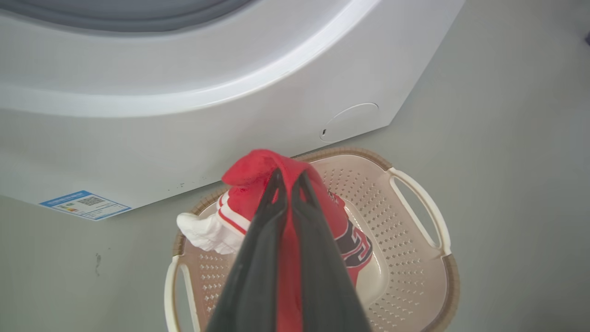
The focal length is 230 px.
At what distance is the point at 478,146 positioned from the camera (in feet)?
1.566

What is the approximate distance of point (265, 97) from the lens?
0.878 feet

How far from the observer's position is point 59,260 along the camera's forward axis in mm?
404

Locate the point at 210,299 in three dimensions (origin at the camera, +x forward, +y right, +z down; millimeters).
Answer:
(284, -104, 178)

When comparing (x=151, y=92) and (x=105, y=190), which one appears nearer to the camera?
(x=151, y=92)

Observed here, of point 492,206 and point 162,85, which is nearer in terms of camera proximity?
point 162,85

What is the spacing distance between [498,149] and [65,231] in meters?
0.909

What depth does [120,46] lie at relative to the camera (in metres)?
0.191

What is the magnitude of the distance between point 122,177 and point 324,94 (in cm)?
30.5

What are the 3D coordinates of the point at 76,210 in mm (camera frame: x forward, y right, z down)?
(352, -350, 83)

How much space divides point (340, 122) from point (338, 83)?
0.096m

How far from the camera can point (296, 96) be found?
0.285 meters

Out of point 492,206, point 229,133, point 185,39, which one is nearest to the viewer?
point 185,39

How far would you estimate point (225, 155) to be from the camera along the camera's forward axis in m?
0.349

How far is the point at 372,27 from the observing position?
9.11 inches

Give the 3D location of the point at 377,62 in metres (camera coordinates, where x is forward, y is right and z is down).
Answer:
(0.279, 0.106, -0.121)

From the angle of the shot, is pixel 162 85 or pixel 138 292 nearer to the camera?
pixel 162 85

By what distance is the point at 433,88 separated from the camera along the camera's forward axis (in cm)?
56.3

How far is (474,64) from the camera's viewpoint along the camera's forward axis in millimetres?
599

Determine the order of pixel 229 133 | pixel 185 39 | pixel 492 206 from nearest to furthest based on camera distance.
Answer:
pixel 185 39, pixel 229 133, pixel 492 206

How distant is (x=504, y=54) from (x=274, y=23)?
0.762 meters

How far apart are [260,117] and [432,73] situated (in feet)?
1.751

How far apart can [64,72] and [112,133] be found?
0.236 ft
